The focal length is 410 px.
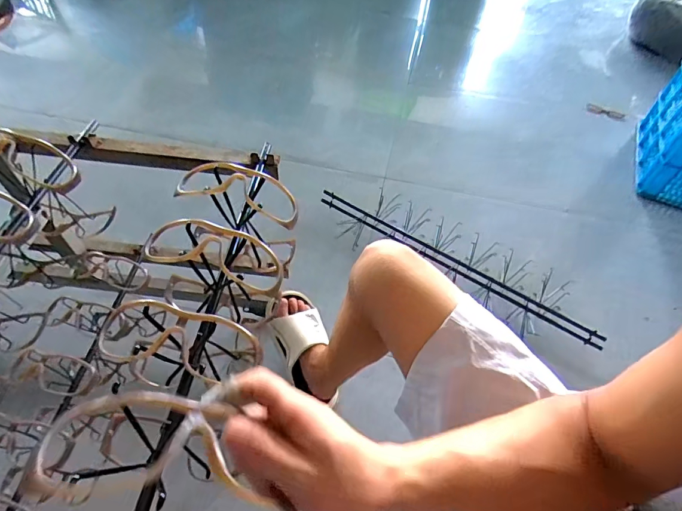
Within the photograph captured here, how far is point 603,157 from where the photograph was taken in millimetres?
1360

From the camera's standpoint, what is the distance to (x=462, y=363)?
422 millimetres

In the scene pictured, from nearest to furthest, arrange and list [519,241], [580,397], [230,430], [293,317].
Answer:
[230,430] < [580,397] < [293,317] < [519,241]

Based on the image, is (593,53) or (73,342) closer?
(73,342)

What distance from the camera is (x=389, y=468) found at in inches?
10.62

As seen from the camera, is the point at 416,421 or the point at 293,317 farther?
the point at 293,317

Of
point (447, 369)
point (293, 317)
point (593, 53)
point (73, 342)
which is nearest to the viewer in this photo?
point (447, 369)

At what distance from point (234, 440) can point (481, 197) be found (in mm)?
1092

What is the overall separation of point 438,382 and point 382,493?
191 mm

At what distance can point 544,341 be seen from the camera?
900 mm

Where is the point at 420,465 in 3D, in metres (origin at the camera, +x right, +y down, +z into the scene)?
(0.054, 0.143, 0.281)

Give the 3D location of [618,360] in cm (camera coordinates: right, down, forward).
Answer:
(58.0, 22.0, 86.8)

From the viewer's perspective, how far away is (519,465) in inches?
11.81

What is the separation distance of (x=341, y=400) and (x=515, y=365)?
461 millimetres

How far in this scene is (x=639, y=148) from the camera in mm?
1329

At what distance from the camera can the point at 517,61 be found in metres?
1.719

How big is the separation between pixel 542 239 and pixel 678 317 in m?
0.331

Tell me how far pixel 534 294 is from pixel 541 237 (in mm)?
182

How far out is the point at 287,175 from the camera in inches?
42.77

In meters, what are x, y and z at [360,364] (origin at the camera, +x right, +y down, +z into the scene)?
(0.031, 0.169, 0.637)

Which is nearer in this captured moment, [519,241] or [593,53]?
[519,241]

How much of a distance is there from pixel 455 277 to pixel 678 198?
783mm

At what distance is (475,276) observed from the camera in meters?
0.964
